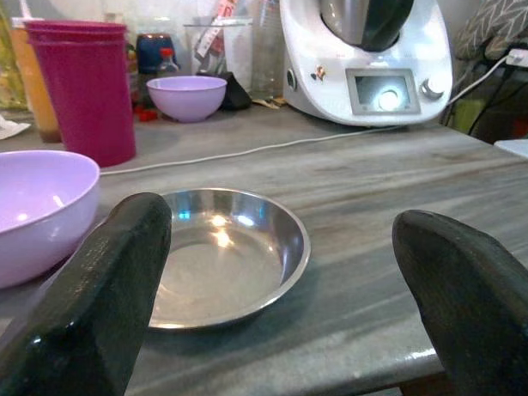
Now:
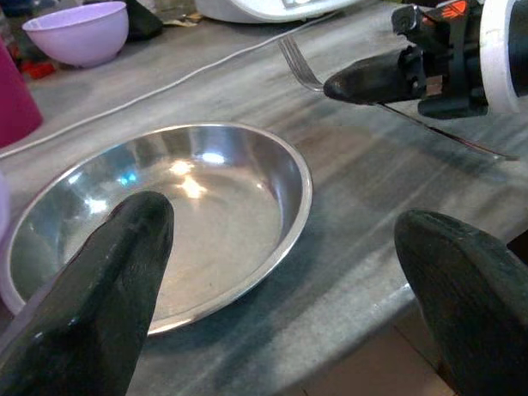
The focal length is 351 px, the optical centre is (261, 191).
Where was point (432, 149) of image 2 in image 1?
hidden
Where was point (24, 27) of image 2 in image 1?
[148, 83]
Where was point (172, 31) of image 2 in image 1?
[257, 108]
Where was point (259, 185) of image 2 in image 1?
[272, 251]
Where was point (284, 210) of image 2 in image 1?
[285, 273]
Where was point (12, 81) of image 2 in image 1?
[125, 123]
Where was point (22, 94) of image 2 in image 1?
[129, 130]
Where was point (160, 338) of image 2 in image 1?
[160, 339]
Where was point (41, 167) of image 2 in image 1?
[122, 191]
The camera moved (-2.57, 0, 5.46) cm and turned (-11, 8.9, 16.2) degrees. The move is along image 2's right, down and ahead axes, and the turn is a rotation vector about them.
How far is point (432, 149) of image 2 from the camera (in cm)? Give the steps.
In image 1: hidden, so can't triangulate
Depth by eye ~ 23.5 cm
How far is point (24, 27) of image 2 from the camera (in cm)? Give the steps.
In image 1: (148, 83)
Lens distortion: small
Without the rotation = (148, 83) rotated by (11, -8.9, -16.2) degrees = (32, 44)
Shift in y = 44 - 27 = 17 px
Pixels from centre = 44 - 191 = -147 px
Depth = (focal length * move down - pixels from centre * move ahead) / shift = (351 * 0 - (-147) * 5.46) / 17 = (0 - (-802.62)) / 17 = 802.62 / 17 = 47.2 cm
